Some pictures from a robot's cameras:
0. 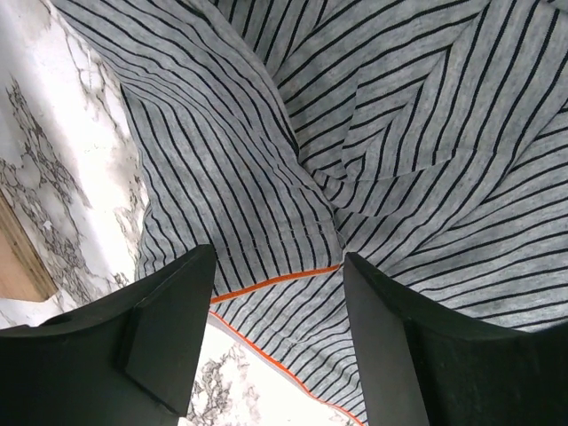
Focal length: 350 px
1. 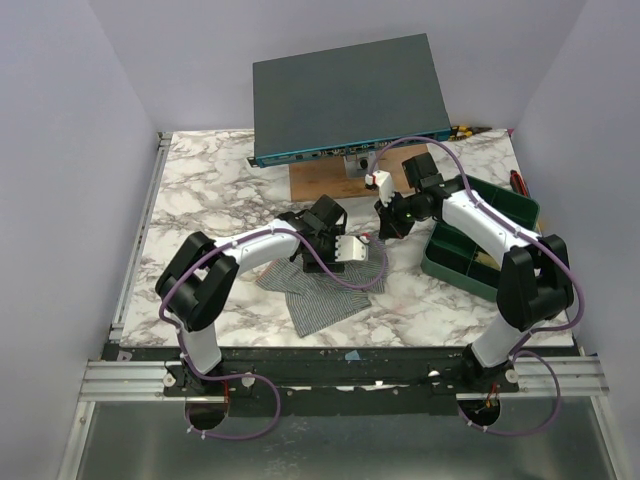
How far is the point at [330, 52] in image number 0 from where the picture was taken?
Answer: ~12.8 cm.
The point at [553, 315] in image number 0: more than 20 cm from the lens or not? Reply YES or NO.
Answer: NO.
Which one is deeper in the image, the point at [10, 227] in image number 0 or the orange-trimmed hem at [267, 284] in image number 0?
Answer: The point at [10, 227] in image number 0.
